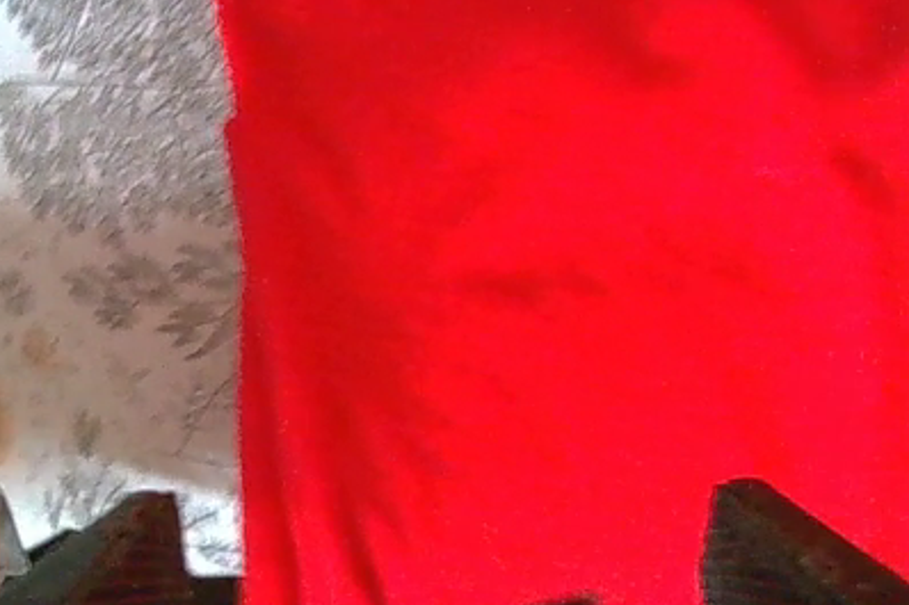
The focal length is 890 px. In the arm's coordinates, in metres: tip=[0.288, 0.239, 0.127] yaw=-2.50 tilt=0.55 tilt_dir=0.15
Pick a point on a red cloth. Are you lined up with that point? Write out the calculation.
Red cloth: pixel (656, 188)
Spot straight below the gripper: (666, 302)
Offset right in the picture ≈ -0.004 m
Offset up in the picture ≈ 0.022 m
Picture right, in the arm's axes = (cos(yaw), sin(yaw)) = (cos(-2.50), sin(-2.50)) = (-0.801, -0.598)
Picture up, in the arm's axes = (-sin(yaw), cos(yaw)) = (0.598, -0.801)
Move = offset right · picture right + offset up · picture up = -0.004 · (-0.801, -0.598) + 0.022 · (0.598, -0.801) = (0.016, -0.015) m
Goal = tip + move = (0.288, 0.239) + (0.016, -0.015) = (0.304, 0.224) m
Distance to move = √(0.016² + (-0.015)²) = 0.022 m
Lined up (within 0.02 m)? 0.022 ≥ 0.02, so no
